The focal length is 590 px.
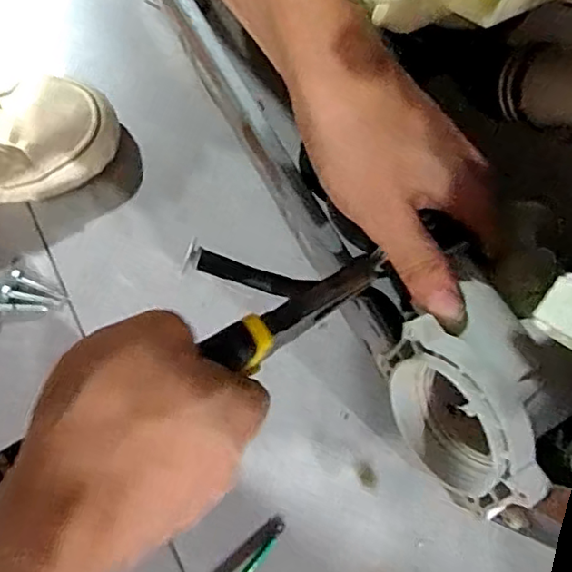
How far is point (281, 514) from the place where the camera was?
38.7 centimetres

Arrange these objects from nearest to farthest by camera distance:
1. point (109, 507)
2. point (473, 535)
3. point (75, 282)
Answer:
point (109, 507) < point (473, 535) < point (75, 282)

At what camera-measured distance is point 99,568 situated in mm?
152

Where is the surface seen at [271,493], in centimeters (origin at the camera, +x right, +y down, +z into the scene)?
(-0.9, 13.8, 39.1)

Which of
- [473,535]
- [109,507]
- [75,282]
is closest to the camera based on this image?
[109,507]

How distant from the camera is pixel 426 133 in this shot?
23.0 cm

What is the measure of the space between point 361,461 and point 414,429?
0.130 meters

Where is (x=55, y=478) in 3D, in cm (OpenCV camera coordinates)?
(-6.0, 5.0, 15.5)

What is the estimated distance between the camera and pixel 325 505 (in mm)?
388

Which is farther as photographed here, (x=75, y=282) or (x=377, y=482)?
(x=75, y=282)

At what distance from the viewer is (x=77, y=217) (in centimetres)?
44.0

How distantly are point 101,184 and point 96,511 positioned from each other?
0.334 meters

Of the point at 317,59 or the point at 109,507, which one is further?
the point at 317,59

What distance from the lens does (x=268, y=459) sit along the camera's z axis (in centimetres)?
39.6

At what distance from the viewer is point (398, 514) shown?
1.264 feet

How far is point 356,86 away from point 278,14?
3.9 cm

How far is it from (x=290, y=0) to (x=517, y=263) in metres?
0.160

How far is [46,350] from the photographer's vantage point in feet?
1.380

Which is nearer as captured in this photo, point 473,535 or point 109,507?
point 109,507

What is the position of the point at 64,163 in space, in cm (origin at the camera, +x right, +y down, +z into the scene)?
(-15.6, -8.6, 41.6)

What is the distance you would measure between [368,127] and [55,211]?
29.8 centimetres

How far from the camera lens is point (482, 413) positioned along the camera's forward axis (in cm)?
22.0

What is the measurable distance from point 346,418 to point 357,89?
24.4 centimetres
